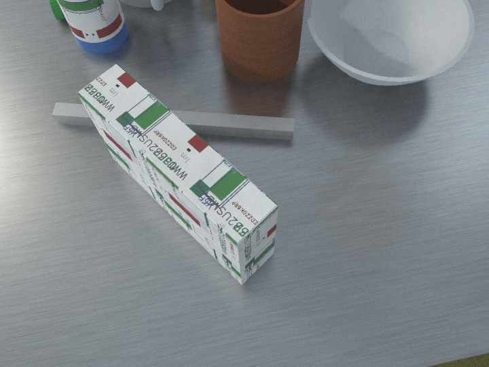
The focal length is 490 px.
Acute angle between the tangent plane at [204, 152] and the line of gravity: 90°
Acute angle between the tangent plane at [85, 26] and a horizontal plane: 90°
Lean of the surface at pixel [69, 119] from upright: 0°
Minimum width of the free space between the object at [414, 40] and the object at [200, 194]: 12.9 cm
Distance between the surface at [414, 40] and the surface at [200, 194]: 26.3 cm
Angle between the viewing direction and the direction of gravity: 26°
